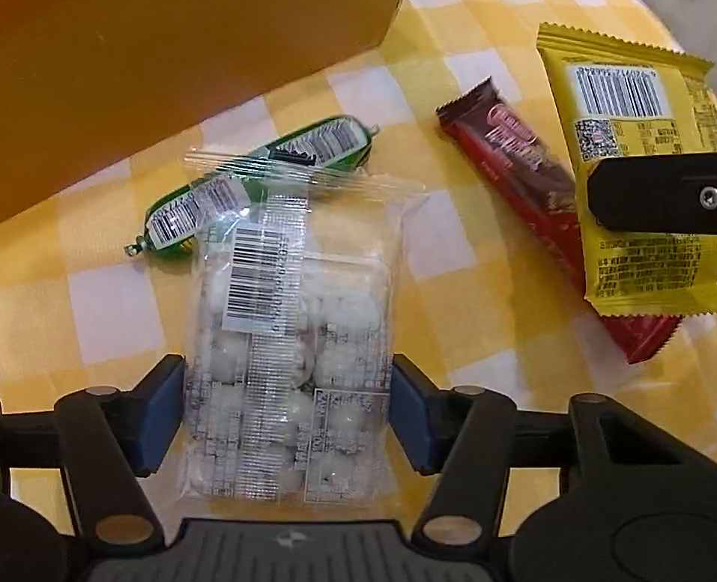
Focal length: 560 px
Question: Report the depth value at the spot at (592, 27).
Answer: Estimated at 267 mm.

Question: Report the depth value at the spot at (120, 356).
Answer: Estimated at 162 mm.

Question: Report the depth value at the spot at (428, 249).
Answer: Estimated at 198 mm.

Question: Report the depth value at the spot at (439, 291).
Answer: Estimated at 193 mm.

Question: Report the depth value at the spot at (237, 22).
Answer: Estimated at 159 mm.

Question: Report the depth value at the spot at (53, 186).
Answer: Estimated at 170 mm.

